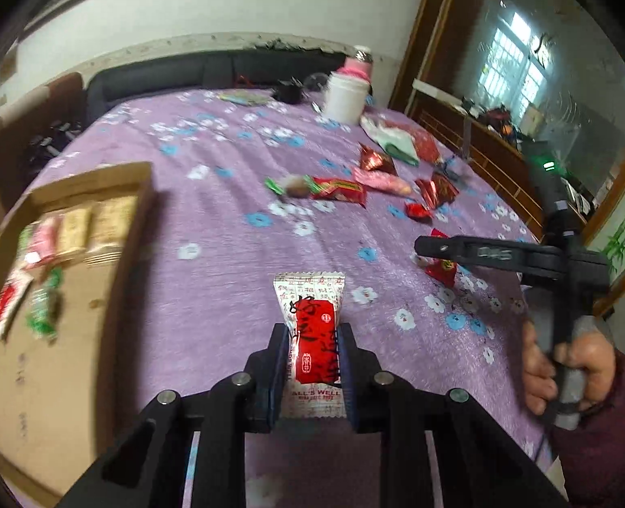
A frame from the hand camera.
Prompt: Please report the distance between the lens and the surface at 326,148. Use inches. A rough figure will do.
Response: Depth: 14 inches.

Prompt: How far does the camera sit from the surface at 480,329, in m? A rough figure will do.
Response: About 0.19 meters from the camera.

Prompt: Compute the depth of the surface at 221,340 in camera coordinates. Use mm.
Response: That's 145 millimeters.

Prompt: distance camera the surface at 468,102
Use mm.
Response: 966 millimeters or so.

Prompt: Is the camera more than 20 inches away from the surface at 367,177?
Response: no

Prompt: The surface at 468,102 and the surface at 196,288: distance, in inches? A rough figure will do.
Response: ~59 inches

